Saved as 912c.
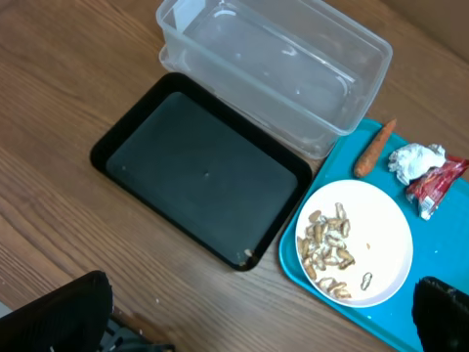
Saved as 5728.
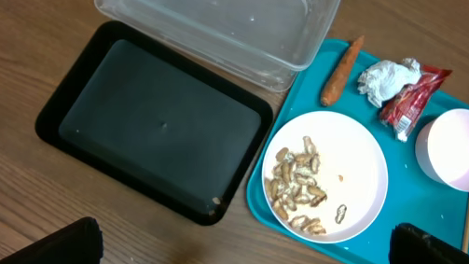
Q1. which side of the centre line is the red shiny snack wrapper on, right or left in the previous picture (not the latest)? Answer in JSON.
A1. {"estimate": "right"}

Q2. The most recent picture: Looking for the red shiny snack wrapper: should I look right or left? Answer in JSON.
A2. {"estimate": "right"}

